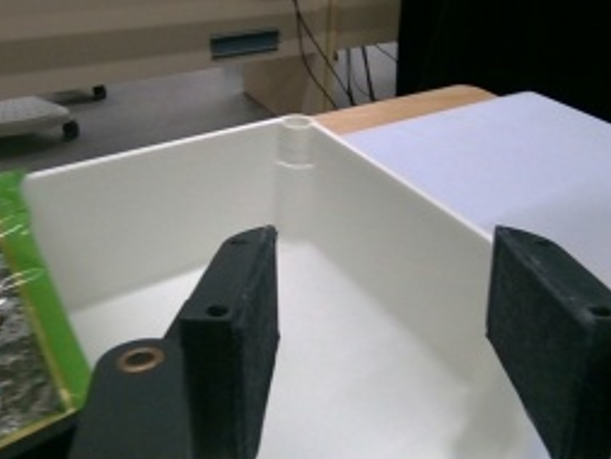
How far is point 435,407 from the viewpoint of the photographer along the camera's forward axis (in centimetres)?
23.8

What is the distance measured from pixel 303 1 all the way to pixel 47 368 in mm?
1476

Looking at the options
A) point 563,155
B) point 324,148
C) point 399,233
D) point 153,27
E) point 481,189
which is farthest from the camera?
point 153,27

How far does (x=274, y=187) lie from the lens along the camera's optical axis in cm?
32.3

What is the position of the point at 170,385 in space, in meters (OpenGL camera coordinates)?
(-0.016, -0.018, -0.062)

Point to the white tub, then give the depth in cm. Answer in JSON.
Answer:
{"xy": [363, 192], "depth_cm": 27.9}

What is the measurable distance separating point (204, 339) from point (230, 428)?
1.4cm

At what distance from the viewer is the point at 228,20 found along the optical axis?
142.9 cm

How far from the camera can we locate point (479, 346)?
23.1 centimetres

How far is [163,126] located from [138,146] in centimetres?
16.2

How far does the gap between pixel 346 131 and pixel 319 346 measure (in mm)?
290

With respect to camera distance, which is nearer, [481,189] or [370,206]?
[370,206]

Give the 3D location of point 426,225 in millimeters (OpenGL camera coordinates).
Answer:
(57, 2, -245)

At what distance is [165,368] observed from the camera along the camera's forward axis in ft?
0.213

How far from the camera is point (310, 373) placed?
0.831 ft

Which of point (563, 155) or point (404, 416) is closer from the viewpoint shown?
point (404, 416)

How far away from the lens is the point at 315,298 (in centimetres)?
29.7

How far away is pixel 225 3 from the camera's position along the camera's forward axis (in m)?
1.401
